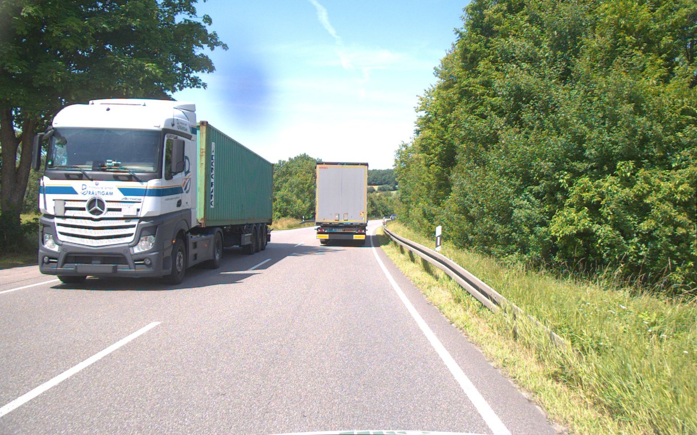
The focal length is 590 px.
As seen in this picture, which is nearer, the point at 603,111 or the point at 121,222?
the point at 603,111

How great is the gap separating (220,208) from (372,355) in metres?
11.0

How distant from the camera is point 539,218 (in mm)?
13900

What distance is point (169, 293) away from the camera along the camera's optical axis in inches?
448

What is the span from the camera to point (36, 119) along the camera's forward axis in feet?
64.8

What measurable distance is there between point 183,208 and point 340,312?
17.6 feet

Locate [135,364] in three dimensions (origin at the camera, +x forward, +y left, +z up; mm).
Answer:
(5944, 2222, -1460)

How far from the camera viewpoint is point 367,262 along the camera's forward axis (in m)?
19.2

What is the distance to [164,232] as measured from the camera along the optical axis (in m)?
12.6

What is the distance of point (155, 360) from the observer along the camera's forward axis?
6.20 meters

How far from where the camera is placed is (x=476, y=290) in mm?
9386

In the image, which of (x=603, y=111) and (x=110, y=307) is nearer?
(x=110, y=307)

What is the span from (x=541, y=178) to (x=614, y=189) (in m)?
2.63

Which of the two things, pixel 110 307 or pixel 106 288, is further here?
pixel 106 288

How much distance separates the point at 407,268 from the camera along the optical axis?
54.3 ft

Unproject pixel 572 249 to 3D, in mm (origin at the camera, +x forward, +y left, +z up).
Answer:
(12325, -4585, -710)

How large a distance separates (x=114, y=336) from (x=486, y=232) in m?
11.8

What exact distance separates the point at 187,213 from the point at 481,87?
10.3 m

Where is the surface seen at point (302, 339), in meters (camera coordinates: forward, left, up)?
(7.26, 0.63, -1.48)

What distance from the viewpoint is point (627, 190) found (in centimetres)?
1073

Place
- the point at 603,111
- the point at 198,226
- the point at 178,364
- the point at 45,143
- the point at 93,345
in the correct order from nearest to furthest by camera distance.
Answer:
the point at 178,364 → the point at 93,345 → the point at 603,111 → the point at 198,226 → the point at 45,143

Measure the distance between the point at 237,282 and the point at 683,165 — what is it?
965cm

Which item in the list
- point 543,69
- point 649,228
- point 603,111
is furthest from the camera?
point 543,69
